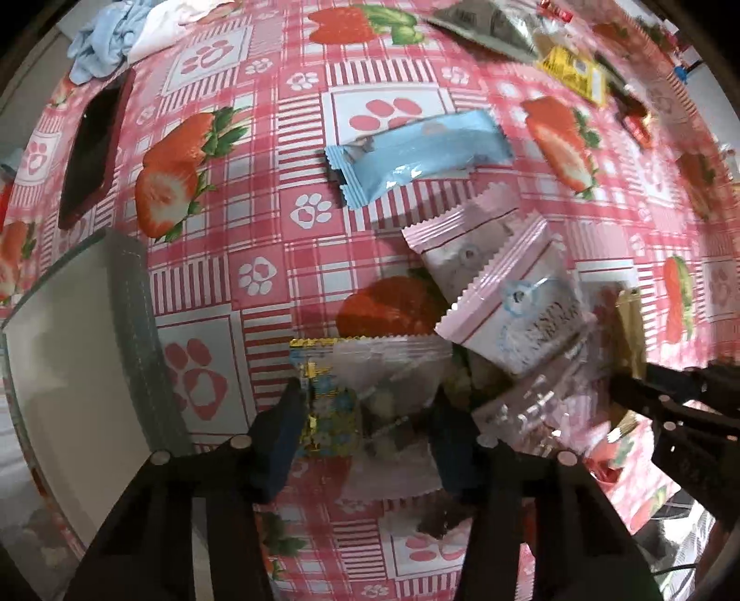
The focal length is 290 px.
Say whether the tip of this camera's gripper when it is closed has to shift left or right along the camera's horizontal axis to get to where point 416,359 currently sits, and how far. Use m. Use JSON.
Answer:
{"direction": "right", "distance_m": 0.023}

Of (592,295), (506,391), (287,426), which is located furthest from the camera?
(592,295)

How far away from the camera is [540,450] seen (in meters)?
0.120

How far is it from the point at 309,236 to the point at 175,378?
104 mm

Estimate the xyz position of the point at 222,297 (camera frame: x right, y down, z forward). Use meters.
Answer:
(-0.068, -0.009, 0.127)

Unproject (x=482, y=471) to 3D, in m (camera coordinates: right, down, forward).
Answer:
(0.034, 0.044, 0.067)

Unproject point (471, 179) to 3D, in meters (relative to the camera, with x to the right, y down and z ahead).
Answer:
(0.056, -0.070, 0.127)

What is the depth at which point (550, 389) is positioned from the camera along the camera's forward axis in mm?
102

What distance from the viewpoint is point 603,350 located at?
12.7 cm

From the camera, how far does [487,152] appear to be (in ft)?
0.384

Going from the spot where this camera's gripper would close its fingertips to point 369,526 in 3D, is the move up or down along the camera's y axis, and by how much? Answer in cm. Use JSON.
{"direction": "down", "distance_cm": 8.3}

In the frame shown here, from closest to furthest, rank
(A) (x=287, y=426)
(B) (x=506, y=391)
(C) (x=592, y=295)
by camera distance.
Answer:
(A) (x=287, y=426), (B) (x=506, y=391), (C) (x=592, y=295)

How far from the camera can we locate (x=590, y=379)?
0.127m

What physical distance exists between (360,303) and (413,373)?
0.039 metres

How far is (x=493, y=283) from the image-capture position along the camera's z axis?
90 mm

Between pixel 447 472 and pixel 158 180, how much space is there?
0.680ft

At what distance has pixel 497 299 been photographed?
9.0cm

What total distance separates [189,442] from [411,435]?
11.8 centimetres

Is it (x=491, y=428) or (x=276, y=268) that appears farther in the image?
(x=276, y=268)

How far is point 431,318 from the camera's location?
127 mm

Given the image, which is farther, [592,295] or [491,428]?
[592,295]

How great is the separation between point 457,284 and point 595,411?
0.441 ft

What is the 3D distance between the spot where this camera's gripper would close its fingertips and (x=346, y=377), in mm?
14

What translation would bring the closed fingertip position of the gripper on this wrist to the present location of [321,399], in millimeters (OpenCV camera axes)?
(-18, 2, -9)

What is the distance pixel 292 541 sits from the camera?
0.415 feet

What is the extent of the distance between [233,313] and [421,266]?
0.091m
